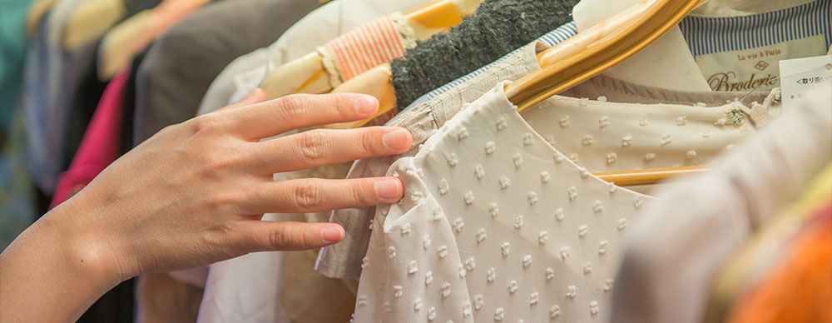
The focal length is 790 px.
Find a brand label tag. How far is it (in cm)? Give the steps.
Position in the image: (755, 65)
Endpoints: (705, 78), (825, 45)
Span in pixels = sqrt((825 - 705)^2 + (78 - 45)^2) = 124 px
True span ≈ 6.2 cm
Distance from the camera = focal length * true span / span in pixels = 790 * 6.2 / 124 = 39.5 cm
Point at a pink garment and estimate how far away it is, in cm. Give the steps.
Position in the image: (95, 142)
Endpoints: (55, 206), (128, 69)
Span in pixels = sqrt((128 - 55)^2 + (206 - 69)^2) = 155 px
True span ≈ 9.8 cm
Distance from the camera = focal length * true span / span in pixels = 790 * 9.8 / 155 = 49.9 cm
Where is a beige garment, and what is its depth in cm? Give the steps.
Position in the image: (472, 90)
Endpoints: (333, 213), (765, 93)
Span in pixels = sqrt((765 - 333)^2 + (213 - 93)^2) = 448 px
True span ≈ 20.7 cm
Distance from the camera = focal length * true span / span in pixels = 790 * 20.7 / 448 = 36.5 cm
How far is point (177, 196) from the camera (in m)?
0.345
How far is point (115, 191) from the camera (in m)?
0.353
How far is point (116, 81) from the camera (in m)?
0.501
